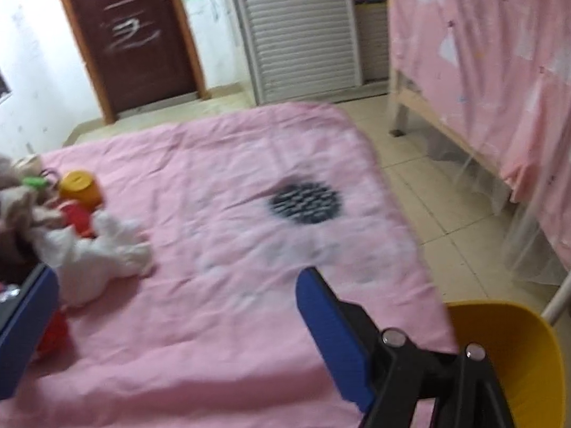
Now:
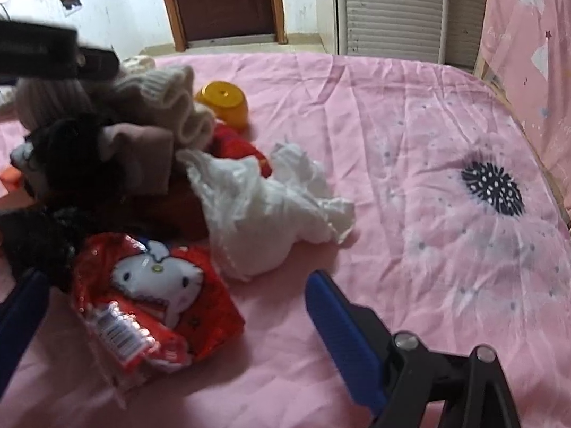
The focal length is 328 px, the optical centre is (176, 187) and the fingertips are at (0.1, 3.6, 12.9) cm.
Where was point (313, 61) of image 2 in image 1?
[160, 134]
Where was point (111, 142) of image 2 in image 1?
out of view
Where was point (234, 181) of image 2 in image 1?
[55, 244]
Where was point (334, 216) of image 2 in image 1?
[135, 256]
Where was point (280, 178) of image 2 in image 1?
[97, 236]
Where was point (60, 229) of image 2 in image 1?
out of view
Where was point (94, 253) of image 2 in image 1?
out of view
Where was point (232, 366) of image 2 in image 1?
[66, 359]
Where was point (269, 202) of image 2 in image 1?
[78, 253]
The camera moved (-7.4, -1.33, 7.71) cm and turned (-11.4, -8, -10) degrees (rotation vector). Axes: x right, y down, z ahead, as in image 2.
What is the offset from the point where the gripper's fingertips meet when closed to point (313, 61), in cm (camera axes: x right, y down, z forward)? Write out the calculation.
In image 1: (160, 134)
Lens distortion: too large to triangulate
Estimated depth: about 26.0 cm
Right of the camera: about 12.3 cm
Down from the camera: about -11.3 cm
From the fingertips = (right, down, depth) - fingertips = (12.3, -11.3, 26.0) - (0.1, 3.6, 12.9) = (12.2, -14.9, 13.1) cm
Is that point where the fingertips would close? no
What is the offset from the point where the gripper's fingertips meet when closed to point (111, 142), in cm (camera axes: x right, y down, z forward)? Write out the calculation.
In image 1: out of view, so can't triangulate
Estimated depth: about 14.4 cm
Right of the camera = (x - centre x) * depth / focal length = (111 - 176) * 14.4 / 328 = -2.9 cm
Down from the camera = (y - centre y) * depth / focal length = (142 - 187) * 14.4 / 328 = -2.0 cm
From the fingertips = (right, down, depth) - fingertips = (-2.9, -2.0, 14.4) - (0.1, 3.6, 12.9) = (-3.0, -5.6, 1.5) cm
Is that point where the fingertips would close? no
